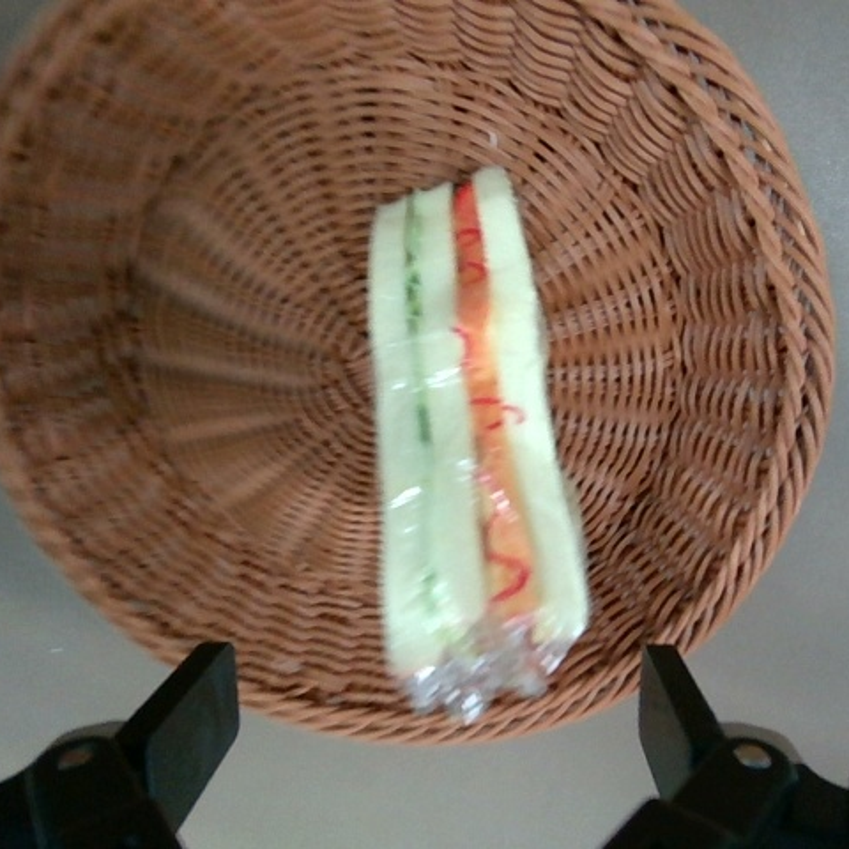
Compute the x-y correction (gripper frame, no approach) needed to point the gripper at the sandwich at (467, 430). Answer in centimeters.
0.5 cm to the right / 4.9 cm up
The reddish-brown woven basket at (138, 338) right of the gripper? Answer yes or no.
no
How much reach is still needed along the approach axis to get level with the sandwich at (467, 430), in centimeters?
3.0 cm
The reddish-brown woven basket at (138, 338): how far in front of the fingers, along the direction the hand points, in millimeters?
122 mm
